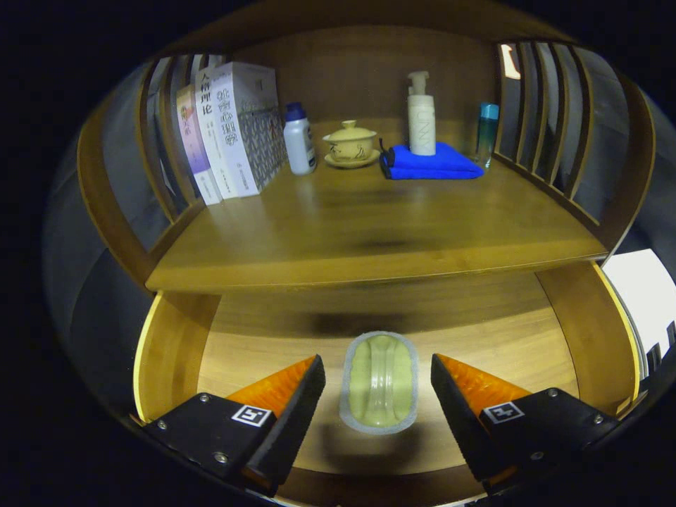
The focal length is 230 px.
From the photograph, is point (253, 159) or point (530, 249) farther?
point (253, 159)

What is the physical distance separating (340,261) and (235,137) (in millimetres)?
235

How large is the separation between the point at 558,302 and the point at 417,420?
247 millimetres

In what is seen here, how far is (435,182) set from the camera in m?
0.27

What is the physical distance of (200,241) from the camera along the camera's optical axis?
240 millimetres

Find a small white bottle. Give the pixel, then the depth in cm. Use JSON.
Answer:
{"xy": [299, 141], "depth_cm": 28.9}

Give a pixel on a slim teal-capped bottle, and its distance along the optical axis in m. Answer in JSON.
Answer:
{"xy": [487, 133], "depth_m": 0.269}

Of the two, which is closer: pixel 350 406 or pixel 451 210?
pixel 350 406

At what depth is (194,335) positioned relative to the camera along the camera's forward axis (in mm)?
240

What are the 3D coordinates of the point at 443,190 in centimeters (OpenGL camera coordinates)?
(12.5, 9.0, -25.0)

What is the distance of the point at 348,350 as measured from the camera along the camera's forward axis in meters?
0.22

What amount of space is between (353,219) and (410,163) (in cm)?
14.4

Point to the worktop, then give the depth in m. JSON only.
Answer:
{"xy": [369, 232], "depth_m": 0.204}

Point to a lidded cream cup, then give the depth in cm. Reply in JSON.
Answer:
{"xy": [349, 143], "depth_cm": 28.9}

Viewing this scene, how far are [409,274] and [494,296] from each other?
175 mm

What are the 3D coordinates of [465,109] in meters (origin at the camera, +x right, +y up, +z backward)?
(0.228, 0.330, -0.309)

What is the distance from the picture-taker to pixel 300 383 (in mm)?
101

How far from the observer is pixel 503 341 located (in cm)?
19.6

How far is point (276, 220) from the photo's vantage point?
0.24m

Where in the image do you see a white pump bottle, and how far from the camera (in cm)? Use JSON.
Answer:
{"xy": [421, 115], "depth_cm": 27.5}

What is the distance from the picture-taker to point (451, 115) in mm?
327

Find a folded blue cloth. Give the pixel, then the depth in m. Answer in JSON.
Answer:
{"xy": [431, 164], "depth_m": 0.274}

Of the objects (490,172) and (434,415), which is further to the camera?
(490,172)
